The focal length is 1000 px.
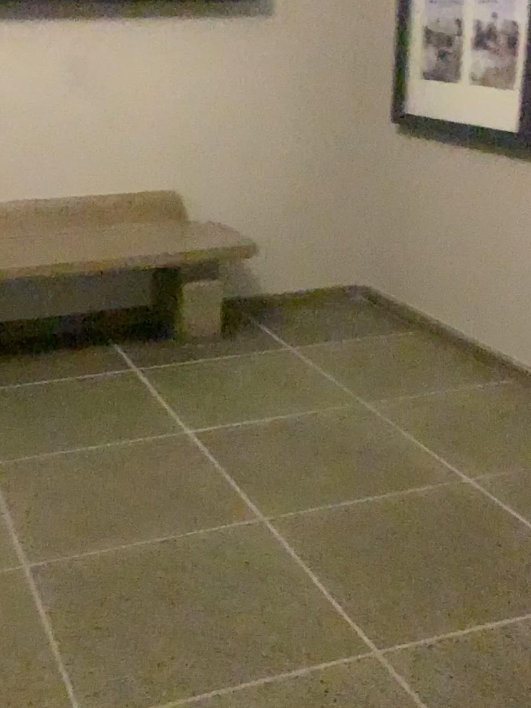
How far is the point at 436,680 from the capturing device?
222 centimetres

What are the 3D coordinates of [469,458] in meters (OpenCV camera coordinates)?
(0.68, 0.35, 3.33)

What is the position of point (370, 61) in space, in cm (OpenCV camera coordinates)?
(49, -135, 471)

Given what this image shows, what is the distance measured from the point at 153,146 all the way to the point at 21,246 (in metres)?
0.80

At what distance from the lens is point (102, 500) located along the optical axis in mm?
3021

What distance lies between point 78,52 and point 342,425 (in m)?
1.96

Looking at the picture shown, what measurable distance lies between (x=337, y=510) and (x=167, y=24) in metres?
2.40

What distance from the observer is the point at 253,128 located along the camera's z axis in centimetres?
463

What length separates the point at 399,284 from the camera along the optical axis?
4840 mm

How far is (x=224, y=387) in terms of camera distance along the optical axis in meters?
3.94

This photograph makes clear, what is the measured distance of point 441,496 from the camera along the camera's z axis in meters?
3.07

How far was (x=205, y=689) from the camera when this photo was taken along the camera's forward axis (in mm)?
2177

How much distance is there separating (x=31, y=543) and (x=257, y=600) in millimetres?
686

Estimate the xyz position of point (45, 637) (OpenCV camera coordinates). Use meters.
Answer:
(-0.53, 0.68, 2.34)

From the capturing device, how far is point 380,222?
4.91m

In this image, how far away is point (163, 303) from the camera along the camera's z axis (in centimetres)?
450
